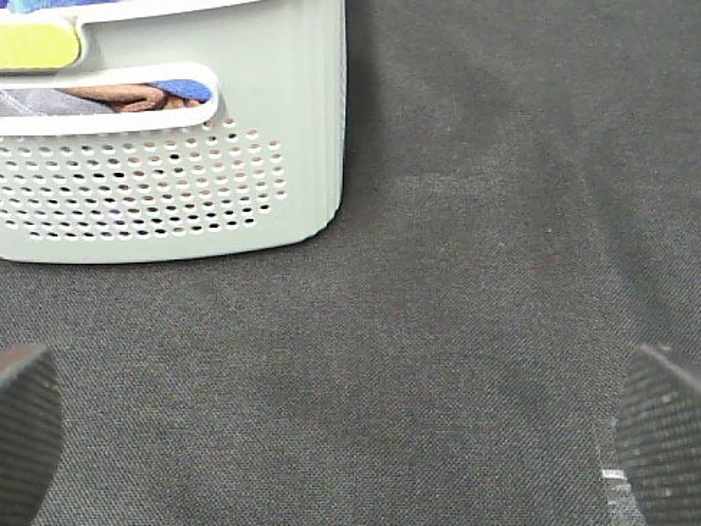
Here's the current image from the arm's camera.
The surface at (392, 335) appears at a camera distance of 41.1 centimeters.
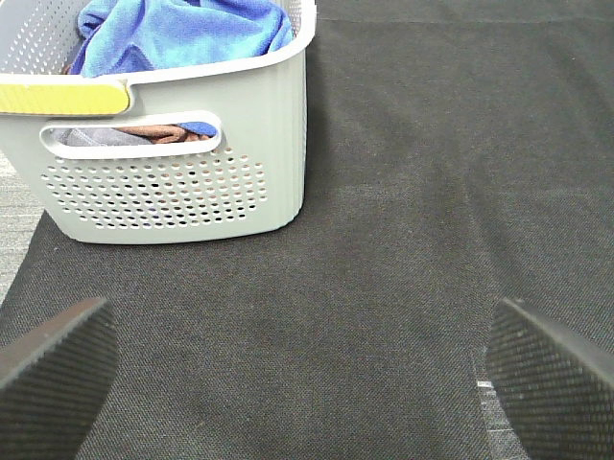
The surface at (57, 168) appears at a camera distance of 35.2 centimeters.
